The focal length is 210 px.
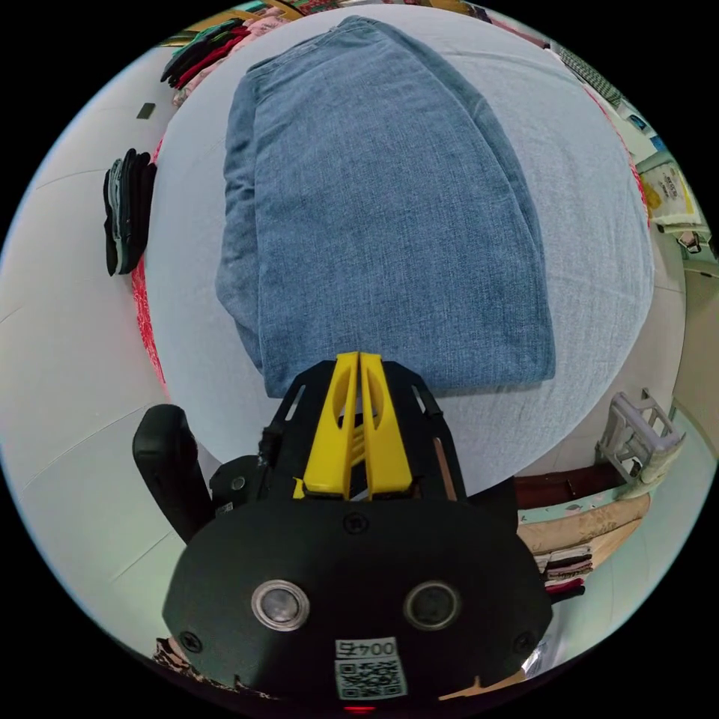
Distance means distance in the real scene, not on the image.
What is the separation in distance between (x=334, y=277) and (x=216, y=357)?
0.265 metres

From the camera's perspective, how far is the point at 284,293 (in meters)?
0.200

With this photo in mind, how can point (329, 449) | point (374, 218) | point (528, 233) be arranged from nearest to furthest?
1. point (329, 449)
2. point (528, 233)
3. point (374, 218)

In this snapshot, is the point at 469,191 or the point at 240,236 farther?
the point at 240,236

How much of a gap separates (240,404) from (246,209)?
0.966 feet

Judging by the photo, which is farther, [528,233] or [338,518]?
[528,233]

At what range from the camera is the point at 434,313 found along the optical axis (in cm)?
16.0

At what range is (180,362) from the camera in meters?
0.386

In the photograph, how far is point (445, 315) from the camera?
0.517 feet

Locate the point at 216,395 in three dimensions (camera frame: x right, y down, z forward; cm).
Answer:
(-28.5, 5.6, 35.1)

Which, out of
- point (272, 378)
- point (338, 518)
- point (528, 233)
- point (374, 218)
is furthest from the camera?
point (272, 378)

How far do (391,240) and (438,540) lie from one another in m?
0.188

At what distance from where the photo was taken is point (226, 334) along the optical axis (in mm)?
278

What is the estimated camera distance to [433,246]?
145 mm

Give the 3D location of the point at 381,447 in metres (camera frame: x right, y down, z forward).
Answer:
(0.007, 0.028, 0.070)

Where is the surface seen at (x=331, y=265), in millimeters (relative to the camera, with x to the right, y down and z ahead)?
(-28, -93, 179)

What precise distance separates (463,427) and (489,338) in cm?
10.2

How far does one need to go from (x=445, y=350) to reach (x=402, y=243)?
0.311ft

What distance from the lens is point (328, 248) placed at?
17.5cm

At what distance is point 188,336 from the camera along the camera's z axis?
13.09 inches

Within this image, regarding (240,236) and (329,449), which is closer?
(329,449)

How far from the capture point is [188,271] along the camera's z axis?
27.6 centimetres
